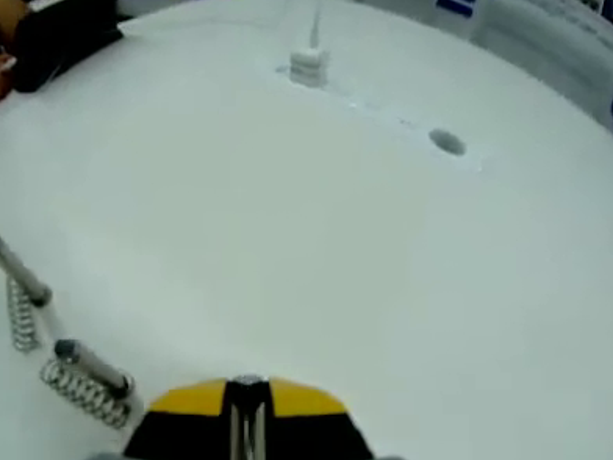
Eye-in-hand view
Could you work out the distance between point 7,404 and point 299,262 in centimetres? Answer in a sentence. -> A straight line from point 7,404 to point 299,262 would be 19.8 cm long.
Could you work out the distance between point 175,82 and point 349,237 in centimetres? Answer in a sentence. -> A straight line from point 175,82 to point 349,237 would be 27.8 cm long.
Could you work out the distance between point 310,226 and point 225,30 in centimetres? Answer in a sentence. -> A straight line from point 310,226 to point 225,30 would be 44.8 cm long.
Point 175,82 and point 225,30: which of them is farther from the lens? Answer in a sentence. -> For point 175,82 versus point 225,30, the deeper object is point 225,30.
Is point 437,154 or point 299,262 the nearer one? Answer in a sentence. -> Between point 437,154 and point 299,262, the lens is nearest to point 299,262.
